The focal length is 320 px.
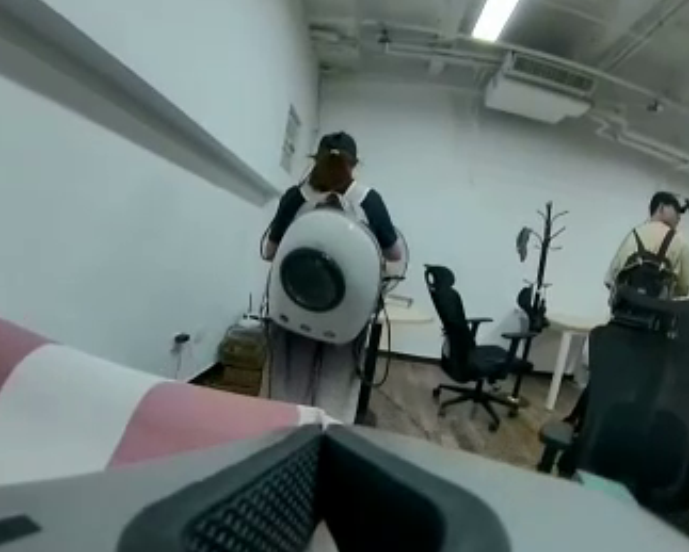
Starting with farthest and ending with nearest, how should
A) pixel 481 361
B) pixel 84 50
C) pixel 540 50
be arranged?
1. pixel 540 50
2. pixel 481 361
3. pixel 84 50

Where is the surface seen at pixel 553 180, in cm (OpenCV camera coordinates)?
(228.9, -103.3, 310.9)

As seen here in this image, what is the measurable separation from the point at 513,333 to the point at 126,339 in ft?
7.164

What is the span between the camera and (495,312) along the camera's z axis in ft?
10.511

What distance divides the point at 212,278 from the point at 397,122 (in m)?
2.520

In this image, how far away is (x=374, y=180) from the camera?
3.262 metres

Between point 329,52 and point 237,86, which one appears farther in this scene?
point 329,52

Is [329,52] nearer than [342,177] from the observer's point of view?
No

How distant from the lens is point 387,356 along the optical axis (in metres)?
3.303

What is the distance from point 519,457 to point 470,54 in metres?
3.278

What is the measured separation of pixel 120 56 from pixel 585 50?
3.786 meters

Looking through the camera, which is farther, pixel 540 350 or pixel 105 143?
pixel 540 350

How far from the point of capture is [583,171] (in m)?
3.073

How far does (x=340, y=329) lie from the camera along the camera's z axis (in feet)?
2.982

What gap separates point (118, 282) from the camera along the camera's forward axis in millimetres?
1128

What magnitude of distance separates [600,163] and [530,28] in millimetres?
1722

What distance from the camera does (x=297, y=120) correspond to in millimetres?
2692

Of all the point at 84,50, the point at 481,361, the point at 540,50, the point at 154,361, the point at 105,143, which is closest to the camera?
the point at 84,50

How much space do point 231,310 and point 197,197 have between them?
3.295 feet

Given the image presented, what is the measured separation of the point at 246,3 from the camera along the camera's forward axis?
1342 millimetres

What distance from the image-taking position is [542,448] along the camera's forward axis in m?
1.727

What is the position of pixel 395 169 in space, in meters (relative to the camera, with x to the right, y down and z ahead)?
(0.540, -1.110, 3.244)

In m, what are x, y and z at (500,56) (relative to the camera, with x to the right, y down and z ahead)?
(1.501, -2.075, 2.548)
